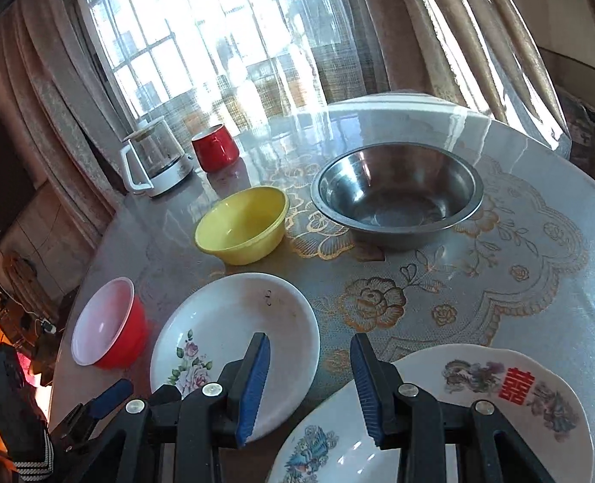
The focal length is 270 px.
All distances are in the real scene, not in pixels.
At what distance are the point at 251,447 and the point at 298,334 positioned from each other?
0.325 feet

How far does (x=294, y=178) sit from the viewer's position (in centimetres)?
41.1

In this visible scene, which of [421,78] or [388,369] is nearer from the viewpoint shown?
[388,369]

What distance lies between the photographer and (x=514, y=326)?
0.488ft

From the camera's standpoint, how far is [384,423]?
0.06 m

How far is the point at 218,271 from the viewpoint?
0.975 ft

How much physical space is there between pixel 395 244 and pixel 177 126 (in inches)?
39.32

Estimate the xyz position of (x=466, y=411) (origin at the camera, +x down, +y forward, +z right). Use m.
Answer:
(0.053, 0.059, 0.054)

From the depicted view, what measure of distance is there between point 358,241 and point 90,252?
4.818 ft

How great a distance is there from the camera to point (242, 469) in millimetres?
133

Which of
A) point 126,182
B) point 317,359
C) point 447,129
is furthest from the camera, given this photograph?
point 126,182

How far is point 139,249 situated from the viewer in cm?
40.8

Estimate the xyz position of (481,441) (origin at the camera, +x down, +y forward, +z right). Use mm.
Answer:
(51, 41, 48)

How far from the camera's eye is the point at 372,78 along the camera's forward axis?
0.91 metres

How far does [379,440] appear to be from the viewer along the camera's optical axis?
0.06 m

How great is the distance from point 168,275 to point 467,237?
36.3 cm

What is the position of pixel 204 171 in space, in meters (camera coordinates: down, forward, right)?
(-0.160, 0.554, -0.209)

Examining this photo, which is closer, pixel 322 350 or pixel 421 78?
pixel 322 350

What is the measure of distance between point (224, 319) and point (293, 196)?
0.666 feet

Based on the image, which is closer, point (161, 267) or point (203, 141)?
point (161, 267)

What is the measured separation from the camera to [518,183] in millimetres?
265

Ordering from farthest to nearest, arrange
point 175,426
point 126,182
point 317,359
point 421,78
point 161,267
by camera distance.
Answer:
point 421,78, point 126,182, point 161,267, point 317,359, point 175,426

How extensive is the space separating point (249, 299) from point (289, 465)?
0.506 ft
